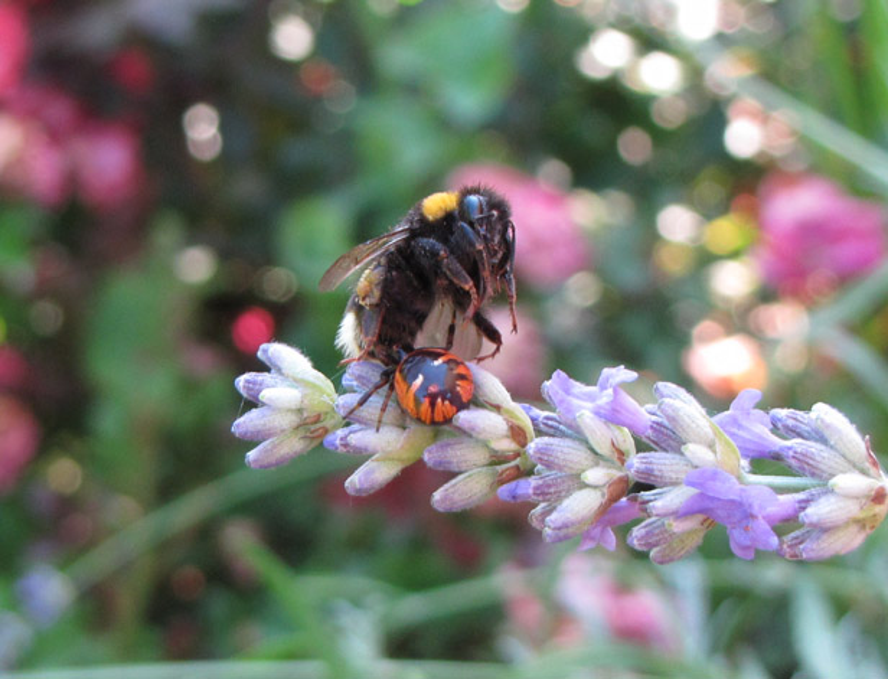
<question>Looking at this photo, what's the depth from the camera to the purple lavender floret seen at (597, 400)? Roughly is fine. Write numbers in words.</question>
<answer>eleven centimetres</answer>
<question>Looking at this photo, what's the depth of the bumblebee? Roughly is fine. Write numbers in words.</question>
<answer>thirteen centimetres</answer>
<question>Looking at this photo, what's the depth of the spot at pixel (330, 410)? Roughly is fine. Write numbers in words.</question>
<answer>eleven centimetres</answer>
